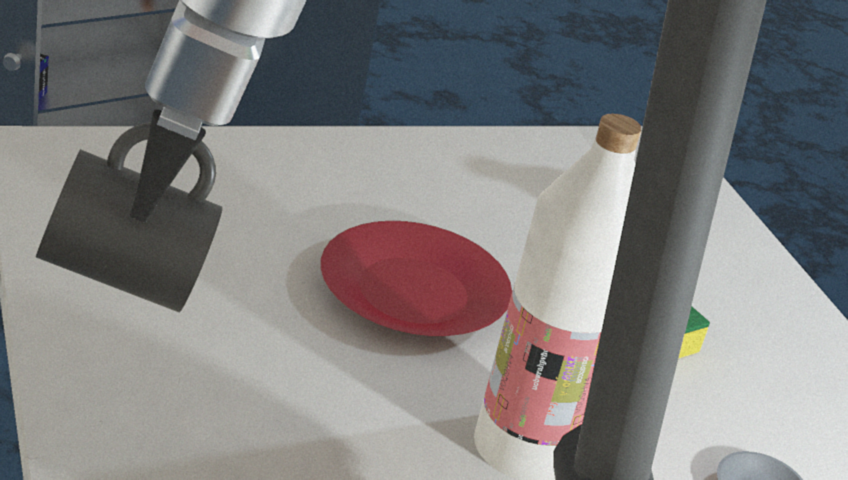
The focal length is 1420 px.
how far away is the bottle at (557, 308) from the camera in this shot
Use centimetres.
105.6 cm

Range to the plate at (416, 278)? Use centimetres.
135.1 cm

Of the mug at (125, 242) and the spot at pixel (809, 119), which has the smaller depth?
the mug at (125, 242)

